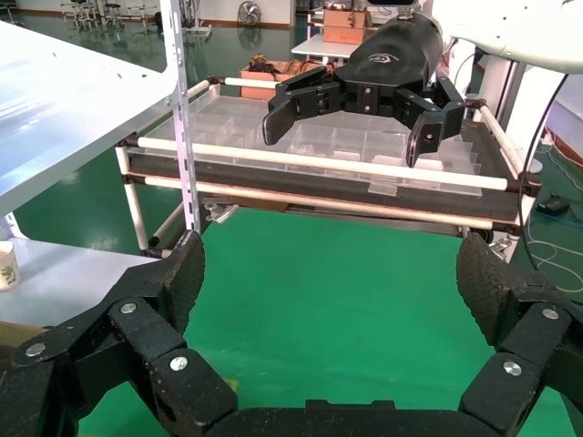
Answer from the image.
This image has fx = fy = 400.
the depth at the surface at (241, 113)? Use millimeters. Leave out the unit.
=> 1378
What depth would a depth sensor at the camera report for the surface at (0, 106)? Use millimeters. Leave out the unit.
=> 625
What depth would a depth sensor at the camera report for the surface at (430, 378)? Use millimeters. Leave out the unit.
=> 546
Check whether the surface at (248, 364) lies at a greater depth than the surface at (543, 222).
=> nope
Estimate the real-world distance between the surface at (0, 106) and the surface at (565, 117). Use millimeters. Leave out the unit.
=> 3732
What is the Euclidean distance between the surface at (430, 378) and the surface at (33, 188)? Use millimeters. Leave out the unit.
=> 589
